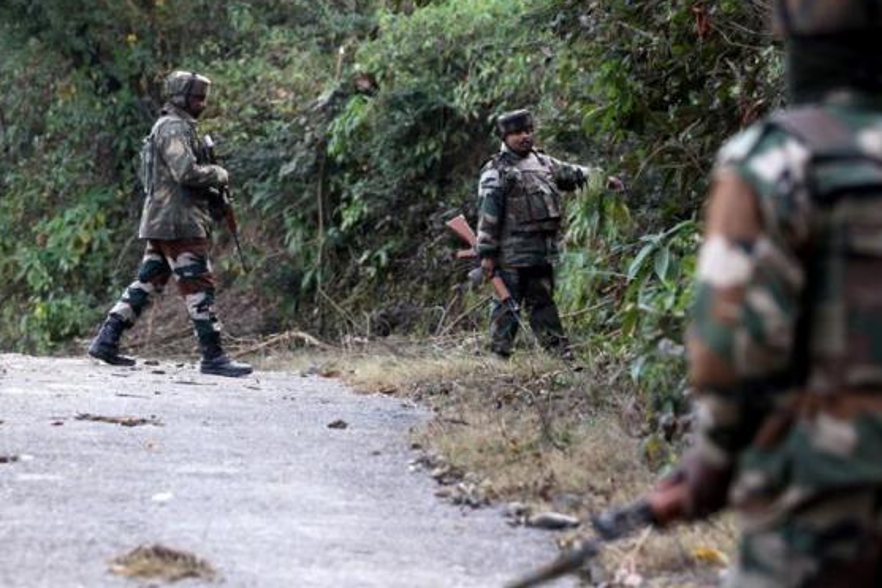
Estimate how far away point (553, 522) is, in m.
11.545
